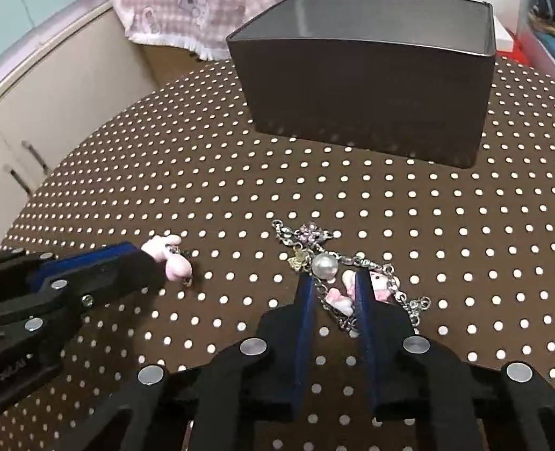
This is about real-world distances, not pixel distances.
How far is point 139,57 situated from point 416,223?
98.5cm

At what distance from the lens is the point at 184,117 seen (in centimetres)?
25.4

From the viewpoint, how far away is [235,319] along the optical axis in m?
0.142

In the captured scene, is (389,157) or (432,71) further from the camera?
(389,157)

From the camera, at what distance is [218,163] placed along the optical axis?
8.17 inches

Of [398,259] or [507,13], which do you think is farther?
[507,13]

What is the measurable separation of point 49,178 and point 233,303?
25.1cm

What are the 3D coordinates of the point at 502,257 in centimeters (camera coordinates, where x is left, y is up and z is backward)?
(-9.9, -1.6, -12.3)

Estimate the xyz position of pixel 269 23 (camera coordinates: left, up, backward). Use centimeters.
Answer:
(1.0, 13.3, -19.3)

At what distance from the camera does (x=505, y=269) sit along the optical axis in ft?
0.391

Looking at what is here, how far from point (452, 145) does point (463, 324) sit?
0.091m

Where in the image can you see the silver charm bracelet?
[322,256]

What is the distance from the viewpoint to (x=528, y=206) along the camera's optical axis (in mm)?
132

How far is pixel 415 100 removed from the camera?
0.141 m

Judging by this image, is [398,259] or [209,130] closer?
[398,259]

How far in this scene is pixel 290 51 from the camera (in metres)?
0.152

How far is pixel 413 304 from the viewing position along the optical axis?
12.3cm

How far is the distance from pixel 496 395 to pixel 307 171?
14.8 centimetres
